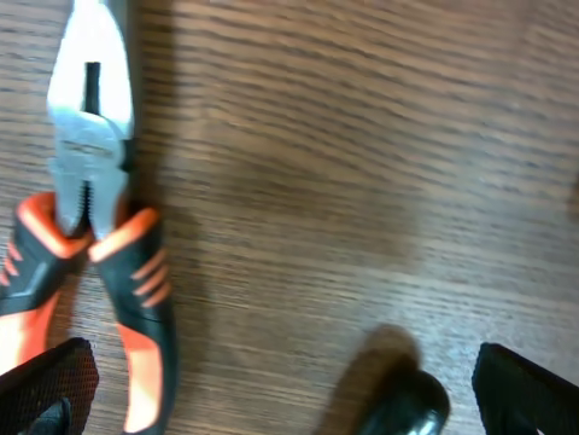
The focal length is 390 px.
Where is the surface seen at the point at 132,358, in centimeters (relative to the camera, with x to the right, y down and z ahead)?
(-4.3, 3.8, 10.5)

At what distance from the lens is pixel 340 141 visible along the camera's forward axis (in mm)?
106

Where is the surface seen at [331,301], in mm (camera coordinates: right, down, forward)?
(13, 26, 121)

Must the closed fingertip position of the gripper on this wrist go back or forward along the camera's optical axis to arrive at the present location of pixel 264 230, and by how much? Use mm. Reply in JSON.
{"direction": "forward", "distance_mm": 18}

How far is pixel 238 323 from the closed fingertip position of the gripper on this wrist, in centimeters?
3.1

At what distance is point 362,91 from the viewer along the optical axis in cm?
10.3

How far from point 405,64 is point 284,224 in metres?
0.05

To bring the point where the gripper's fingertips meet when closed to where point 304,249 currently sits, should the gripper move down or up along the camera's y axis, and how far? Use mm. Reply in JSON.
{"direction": "up", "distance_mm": 25}

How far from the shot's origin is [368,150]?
0.352ft

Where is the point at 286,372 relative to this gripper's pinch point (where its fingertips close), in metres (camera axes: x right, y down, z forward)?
(0.001, 0.016, 0.033)

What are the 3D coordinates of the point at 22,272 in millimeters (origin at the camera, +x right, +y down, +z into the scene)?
(-67, 14, 96)

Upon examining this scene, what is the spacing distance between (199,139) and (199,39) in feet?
0.08

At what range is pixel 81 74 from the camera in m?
0.09

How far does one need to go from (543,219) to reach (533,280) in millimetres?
20

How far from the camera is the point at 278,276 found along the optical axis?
4.63 inches

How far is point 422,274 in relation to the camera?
119 mm

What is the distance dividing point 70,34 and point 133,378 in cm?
8.8

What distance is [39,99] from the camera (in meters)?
0.10

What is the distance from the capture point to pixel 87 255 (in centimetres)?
11.2

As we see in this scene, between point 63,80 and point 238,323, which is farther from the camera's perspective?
point 238,323

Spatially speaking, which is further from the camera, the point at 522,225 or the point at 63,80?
the point at 522,225

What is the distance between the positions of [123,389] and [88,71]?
9.9 cm

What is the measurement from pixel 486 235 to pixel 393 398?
0.06m

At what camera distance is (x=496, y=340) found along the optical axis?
5.03 inches

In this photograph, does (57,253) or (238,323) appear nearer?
(57,253)
